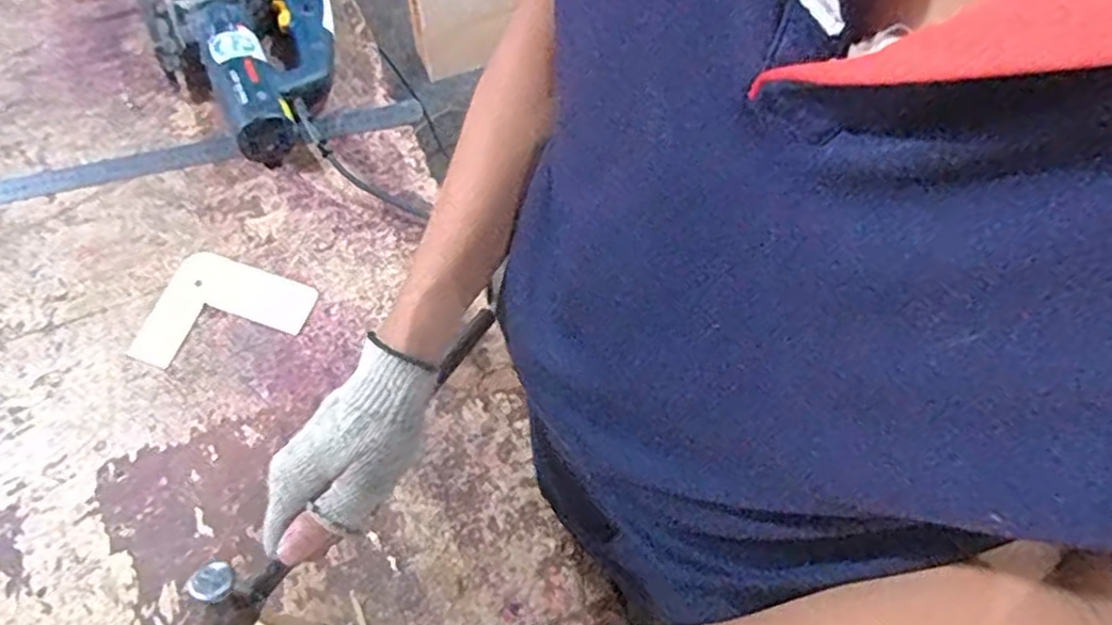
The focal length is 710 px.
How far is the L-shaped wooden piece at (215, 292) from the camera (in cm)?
68.5
